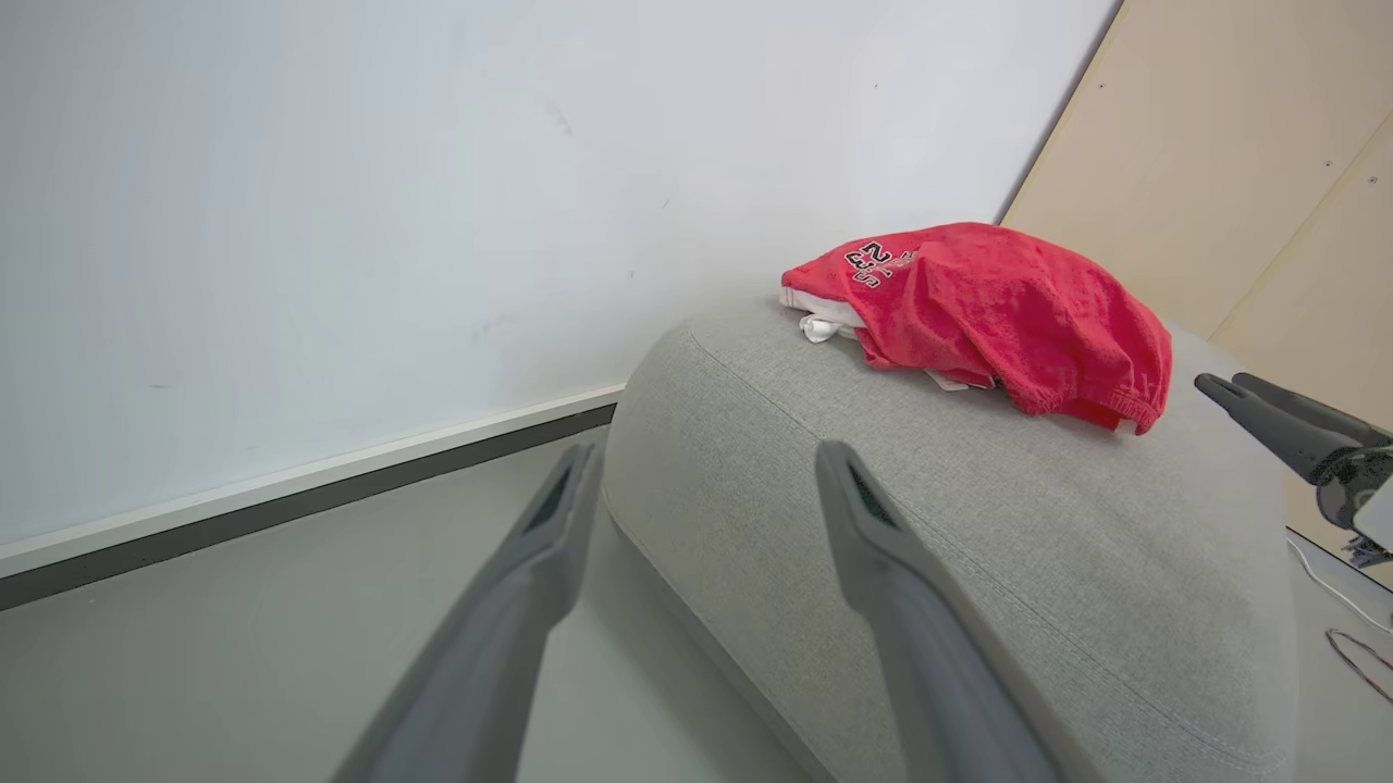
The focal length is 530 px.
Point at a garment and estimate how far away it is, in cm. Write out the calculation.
Location: (984, 306)
Edge pixels: (815, 260), (1170, 367)
Span in the image = sqrt((1170 - 815)^2 + (367 - 260)^2) = 371 px
Actual span ≈ 29.2 cm
Depth = focal length * actual span / span in the image = 530 * 29.2 / 371 = 41.7 cm
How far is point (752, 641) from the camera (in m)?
0.45
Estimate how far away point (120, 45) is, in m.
0.31
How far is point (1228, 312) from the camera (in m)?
1.11
